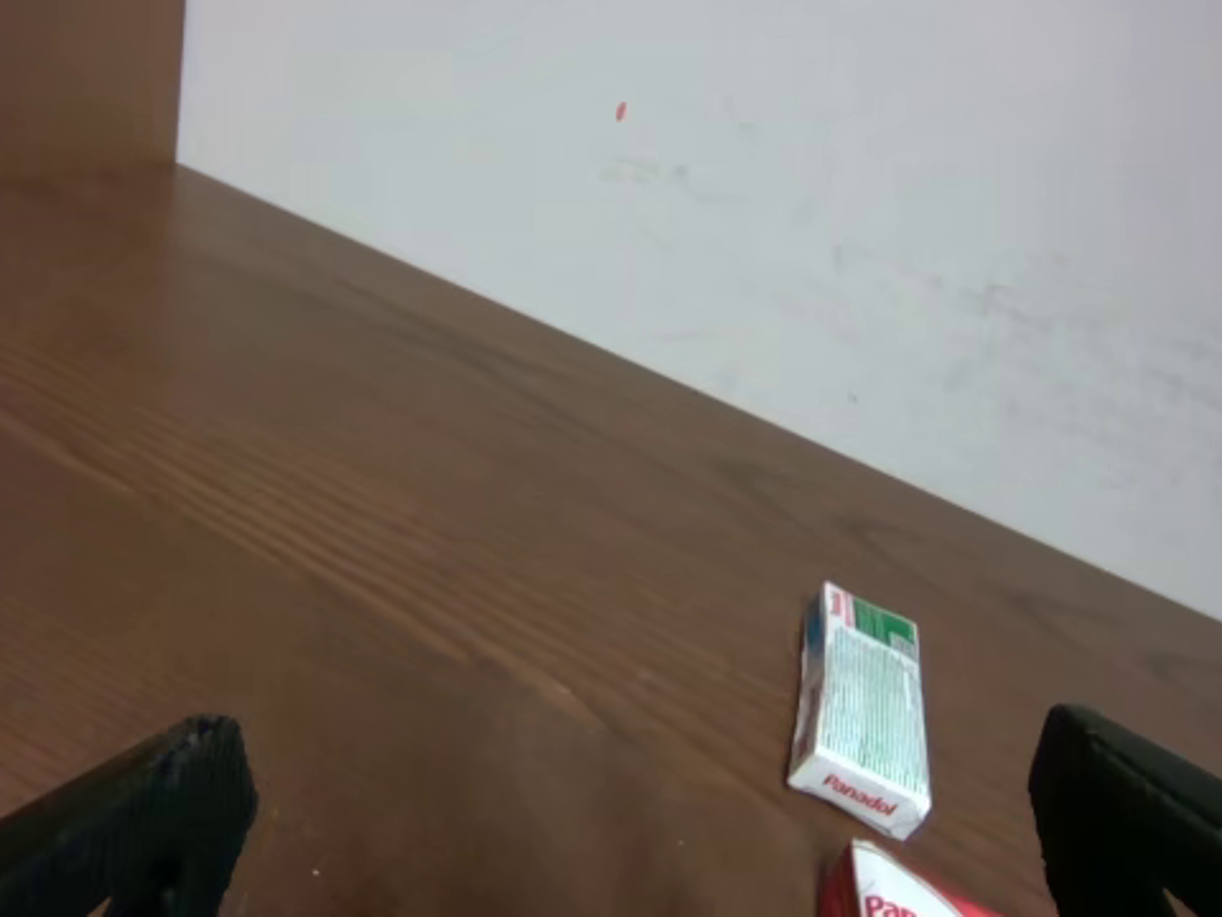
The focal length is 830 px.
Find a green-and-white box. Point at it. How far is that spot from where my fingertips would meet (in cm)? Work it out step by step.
Where the fingertips would meet: at (613, 753), depth ≈ 9.5 cm
Green-and-white box: at (861, 724), depth ≈ 32.9 cm
Ahead = object depth − fingertip depth = 32.9 − 9.5 = 23.4 cm
Right of the fingertips ≈ 9.7 cm
Down from the fingertips ≈ 7.2 cm
Distance = √(ahead² + right² + down²) = √(23.4² + 9.7² + 7.2²) = 26.3 cm
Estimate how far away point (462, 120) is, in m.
0.604
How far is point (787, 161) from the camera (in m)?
0.551
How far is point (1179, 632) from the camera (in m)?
0.559
